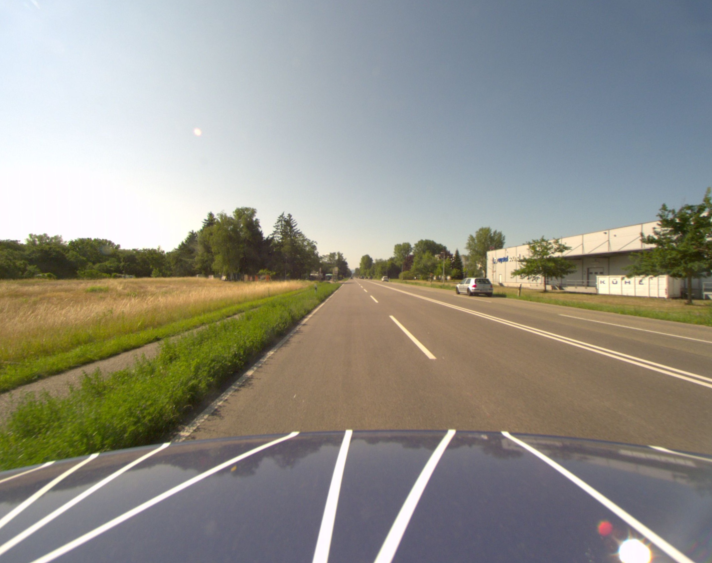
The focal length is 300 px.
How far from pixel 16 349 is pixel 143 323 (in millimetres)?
3856

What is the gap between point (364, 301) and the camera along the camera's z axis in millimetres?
19529

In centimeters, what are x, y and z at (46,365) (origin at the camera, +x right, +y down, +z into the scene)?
(-617, 167, 591)

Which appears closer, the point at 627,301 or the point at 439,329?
the point at 439,329

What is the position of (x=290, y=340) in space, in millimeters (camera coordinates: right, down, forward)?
(-1779, 1565, 8090)

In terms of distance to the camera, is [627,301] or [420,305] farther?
[627,301]

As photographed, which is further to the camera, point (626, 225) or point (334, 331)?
point (626, 225)

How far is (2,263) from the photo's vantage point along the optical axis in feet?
194

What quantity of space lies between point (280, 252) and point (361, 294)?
148 feet

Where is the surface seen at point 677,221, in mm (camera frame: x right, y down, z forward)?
(19878, -3715, 19332)

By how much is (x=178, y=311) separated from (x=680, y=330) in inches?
677

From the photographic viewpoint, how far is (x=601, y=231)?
47.1 meters

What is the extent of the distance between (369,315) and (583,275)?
174 feet

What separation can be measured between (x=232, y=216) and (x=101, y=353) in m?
66.4

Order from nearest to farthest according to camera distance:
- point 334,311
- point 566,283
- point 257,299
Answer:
point 334,311 → point 257,299 → point 566,283

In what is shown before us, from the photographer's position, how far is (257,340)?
6430 millimetres

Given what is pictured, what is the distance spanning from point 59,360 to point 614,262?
191 ft

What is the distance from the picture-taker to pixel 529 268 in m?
32.7

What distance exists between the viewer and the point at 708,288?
3323 centimetres

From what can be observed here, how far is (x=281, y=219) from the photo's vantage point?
6806 centimetres

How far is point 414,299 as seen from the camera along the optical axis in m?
19.4

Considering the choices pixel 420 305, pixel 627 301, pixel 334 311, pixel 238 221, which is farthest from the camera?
pixel 238 221

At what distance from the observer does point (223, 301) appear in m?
16.1
